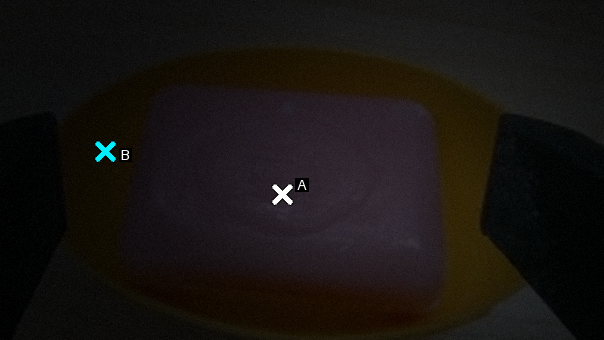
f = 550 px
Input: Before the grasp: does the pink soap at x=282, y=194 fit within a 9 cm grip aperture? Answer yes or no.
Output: yes
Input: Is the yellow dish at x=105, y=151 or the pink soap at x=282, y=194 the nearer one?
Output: the pink soap
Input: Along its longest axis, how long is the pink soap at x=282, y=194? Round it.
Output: 7 cm
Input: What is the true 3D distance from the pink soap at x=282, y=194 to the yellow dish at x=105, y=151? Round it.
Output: 5 cm
